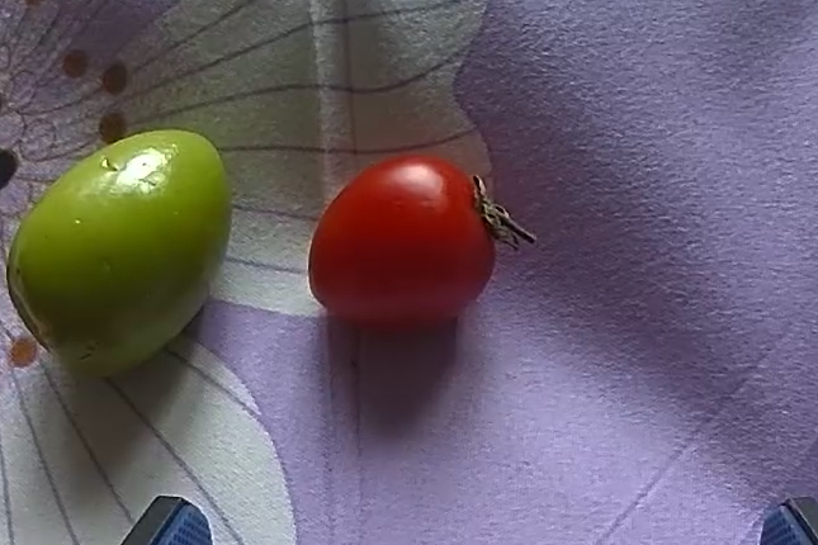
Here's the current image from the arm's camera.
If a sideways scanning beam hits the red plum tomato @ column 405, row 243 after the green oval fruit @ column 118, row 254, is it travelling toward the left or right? right
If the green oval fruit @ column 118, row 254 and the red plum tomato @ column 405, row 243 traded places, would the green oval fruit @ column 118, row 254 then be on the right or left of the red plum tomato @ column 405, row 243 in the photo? right
